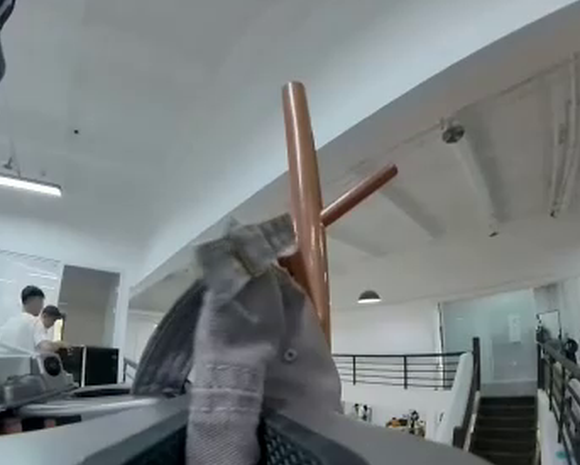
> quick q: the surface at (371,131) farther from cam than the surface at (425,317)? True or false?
false
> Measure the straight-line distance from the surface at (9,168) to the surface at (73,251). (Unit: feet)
5.7
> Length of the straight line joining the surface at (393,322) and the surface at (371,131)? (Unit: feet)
20.9
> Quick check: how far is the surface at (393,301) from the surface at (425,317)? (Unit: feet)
2.9
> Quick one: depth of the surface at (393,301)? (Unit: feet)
20.9
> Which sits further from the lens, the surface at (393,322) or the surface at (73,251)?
surface at (393,322)
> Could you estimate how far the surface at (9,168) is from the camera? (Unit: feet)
8.1
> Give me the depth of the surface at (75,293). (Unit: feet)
10.2
